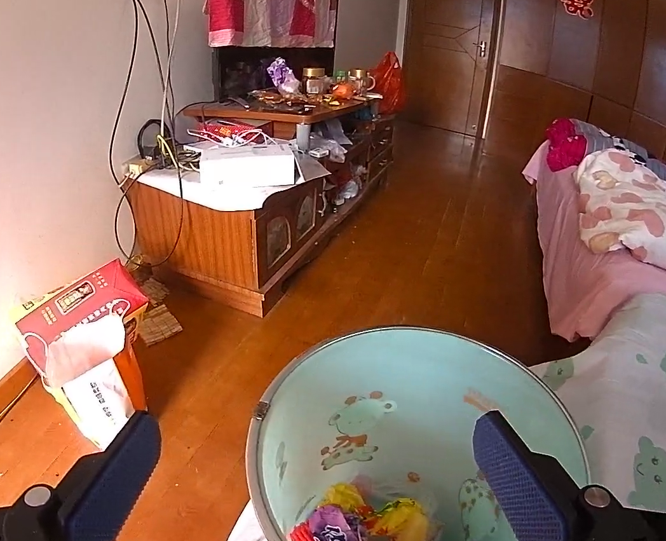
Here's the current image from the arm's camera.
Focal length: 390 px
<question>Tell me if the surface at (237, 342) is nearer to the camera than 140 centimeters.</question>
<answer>yes</answer>
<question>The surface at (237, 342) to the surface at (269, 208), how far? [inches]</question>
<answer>15.4</answer>
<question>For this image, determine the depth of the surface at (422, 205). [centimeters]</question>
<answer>201.8</answer>
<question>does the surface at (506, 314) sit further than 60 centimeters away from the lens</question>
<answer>yes</answer>
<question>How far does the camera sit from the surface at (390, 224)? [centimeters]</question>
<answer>179.1</answer>
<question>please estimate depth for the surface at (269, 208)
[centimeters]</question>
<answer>105.0</answer>
